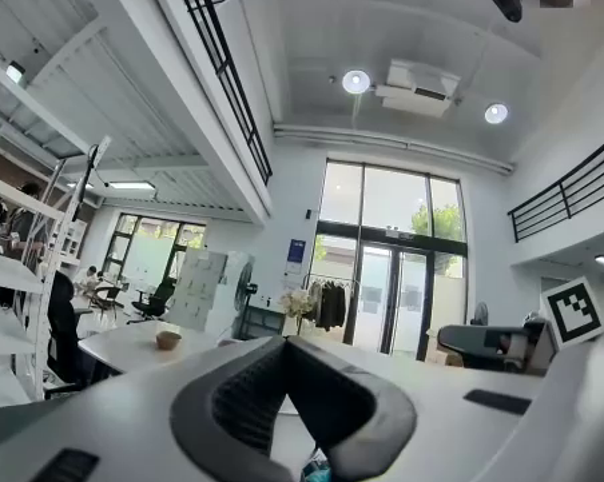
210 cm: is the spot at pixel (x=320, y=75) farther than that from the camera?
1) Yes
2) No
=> 1) Yes
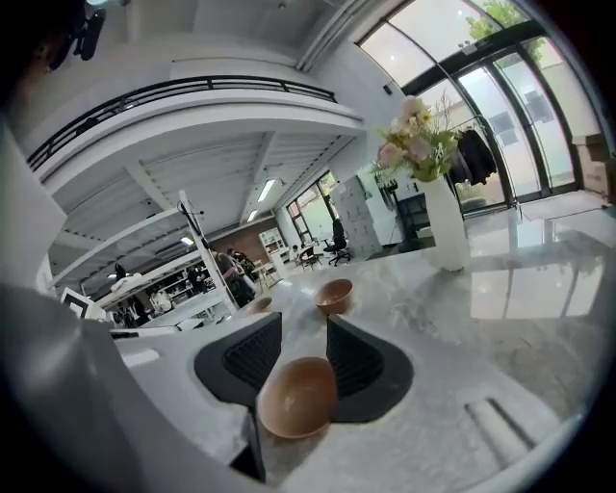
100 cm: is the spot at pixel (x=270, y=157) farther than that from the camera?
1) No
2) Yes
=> 2) Yes
